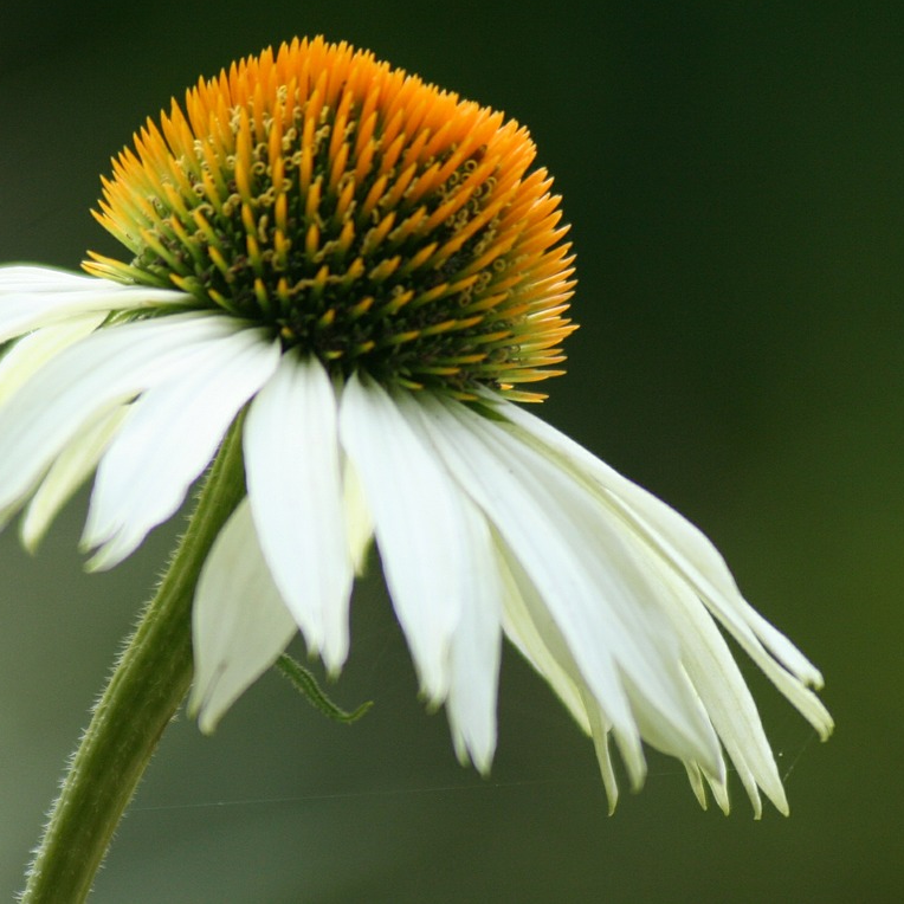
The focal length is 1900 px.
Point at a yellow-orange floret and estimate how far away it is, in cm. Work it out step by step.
Position in the image: (349, 221)
Opposite edges: (131, 148), (572, 294)
Size in the image = sqrt((572 - 131)^2 + (294 - 148)^2) = 465 px
Actual size: about 3.7 cm
Depth = focal length * actual size / size in the image = 1900 * 3.7 / 465 = 15.1 cm
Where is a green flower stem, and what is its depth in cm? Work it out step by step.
Position in the image: (134, 705)
Opposite edges: (52, 902), (234, 424)
Size in the image = sqrt((234 - 52)^2 + (902 - 424)^2) = 511 px
Actual size: about 3.7 cm
Depth = focal length * actual size / size in the image = 1900 * 3.7 / 511 = 13.8 cm
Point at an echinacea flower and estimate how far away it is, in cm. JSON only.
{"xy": [336, 412], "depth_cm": 13.4}
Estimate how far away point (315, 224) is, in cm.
14.5
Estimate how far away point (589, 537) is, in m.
0.132
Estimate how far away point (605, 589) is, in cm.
12.7
